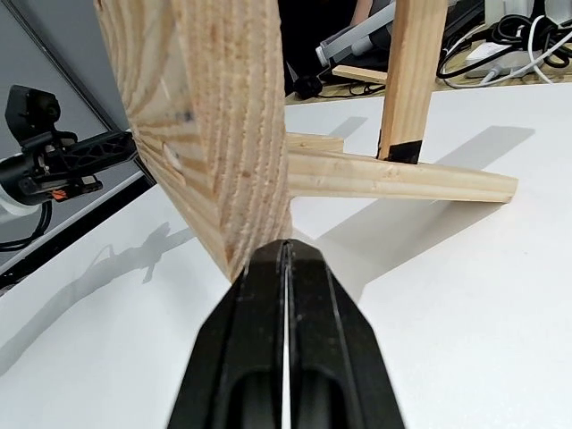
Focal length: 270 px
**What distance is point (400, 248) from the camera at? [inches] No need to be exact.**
9 inches

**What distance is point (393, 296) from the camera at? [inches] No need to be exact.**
8 inches

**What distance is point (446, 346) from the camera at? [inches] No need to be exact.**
6 inches

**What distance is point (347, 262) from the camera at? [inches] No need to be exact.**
9 inches

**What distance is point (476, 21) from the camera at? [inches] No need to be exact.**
21 inches

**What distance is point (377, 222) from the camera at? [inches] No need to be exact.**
10 inches

